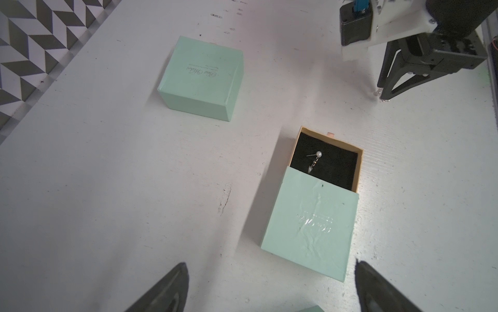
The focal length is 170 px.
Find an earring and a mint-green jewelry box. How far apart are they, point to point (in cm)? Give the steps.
Earring: at (319, 153), depth ≈ 23.0 cm
Mint-green jewelry box: at (201, 80), depth ≈ 22.8 cm
Offset in the image plane ≈ 17.9 cm
Depth offset = 23.0 - 22.8 = 0.2 cm
Straight-line distance = √(offset in the image plane² + depth offset²) = √(17.9² + 0.2²) = 17.9 cm
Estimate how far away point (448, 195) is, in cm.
25.1
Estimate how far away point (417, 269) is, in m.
0.218
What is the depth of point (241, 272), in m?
0.199
